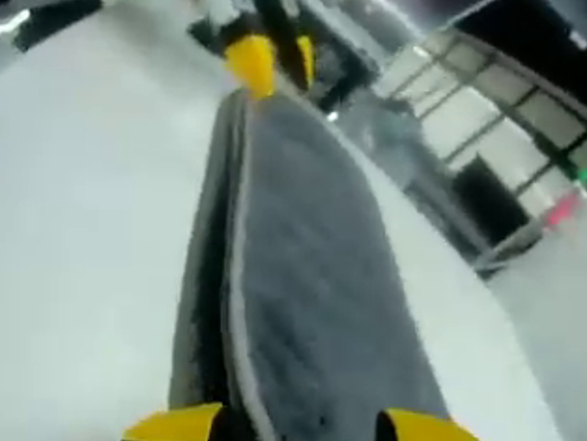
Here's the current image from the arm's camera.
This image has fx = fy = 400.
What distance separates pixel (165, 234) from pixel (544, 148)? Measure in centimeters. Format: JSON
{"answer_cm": 431.3}

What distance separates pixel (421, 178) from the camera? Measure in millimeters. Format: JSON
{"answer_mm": 2210}

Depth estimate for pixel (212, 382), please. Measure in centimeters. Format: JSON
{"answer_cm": 14.6}

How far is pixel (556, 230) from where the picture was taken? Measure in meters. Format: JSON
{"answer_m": 2.559}

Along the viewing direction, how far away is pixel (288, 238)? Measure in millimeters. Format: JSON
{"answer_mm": 226}

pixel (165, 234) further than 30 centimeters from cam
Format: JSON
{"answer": false}

